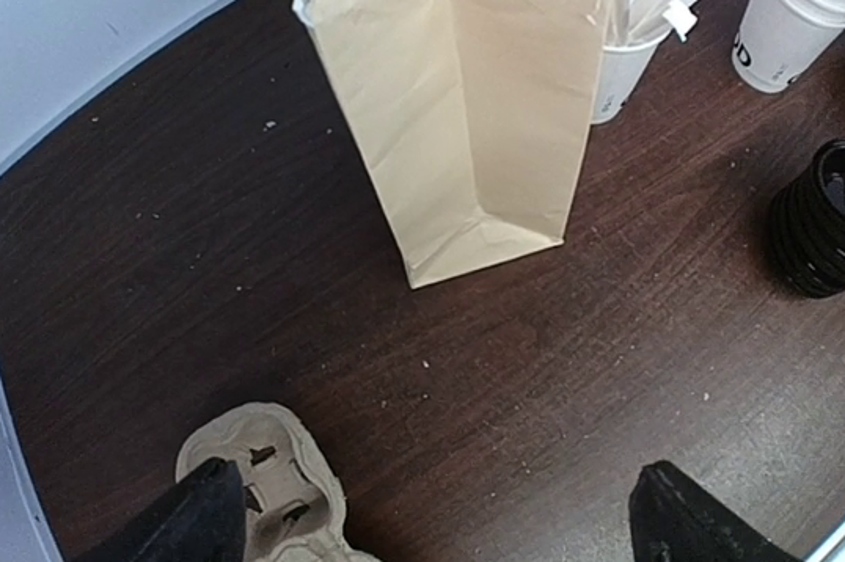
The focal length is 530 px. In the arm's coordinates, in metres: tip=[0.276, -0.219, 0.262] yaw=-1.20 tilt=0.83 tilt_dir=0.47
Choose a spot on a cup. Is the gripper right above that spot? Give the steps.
Cup: pixel (781, 38)
Going straight down, the gripper lands at: (480, 454)
Offset right in the picture ~ 0.244 m
Offset up in the picture ~ 0.272 m
Picture right, in the arm's axes = (cos(yaw), sin(yaw)) = (cos(-1.20), sin(-1.20)) = (0.362, -0.932)
Picture up, in the arm's axes = (-sin(yaw), cos(yaw)) = (0.932, 0.362)
Move = offset right * picture right + offset up * picture up = 0.244 * (0.362, -0.932) + 0.272 * (0.932, 0.362) = (0.342, -0.129) m
Goal = tip + move = (0.276, -0.219) + (0.342, -0.129) = (0.618, -0.348) m
Length of the move = sqrt(0.342**2 + (-0.129)**2) = 0.366 m
Lined up (within 0.02 m)? 0.366 >= 0.02, so no
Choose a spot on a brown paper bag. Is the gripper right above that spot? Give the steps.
Brown paper bag: pixel (459, 30)
Going straight down, the gripper lands at: (480, 454)
Offset right in the picture ~ 0.003 m
Offset up in the picture ~ 0.147 m
Picture right, in the arm's axes = (cos(yaw), sin(yaw)) = (cos(-1.20), sin(-1.20)) = (0.362, -0.932)
Picture up, in the arm's axes = (-sin(yaw), cos(yaw)) = (0.932, 0.362)
Move = offset right * picture right + offset up * picture up = 0.003 * (0.362, -0.932) + 0.147 * (0.932, 0.362) = (0.138, 0.050) m
Goal = tip + move = (0.276, -0.219) + (0.138, 0.050) = (0.414, -0.169) m
Length of the move = sqrt(0.138**2 + 0.050**2) = 0.147 m
Lined up (within 0.02 m)? 0.147 >= 0.02, so no
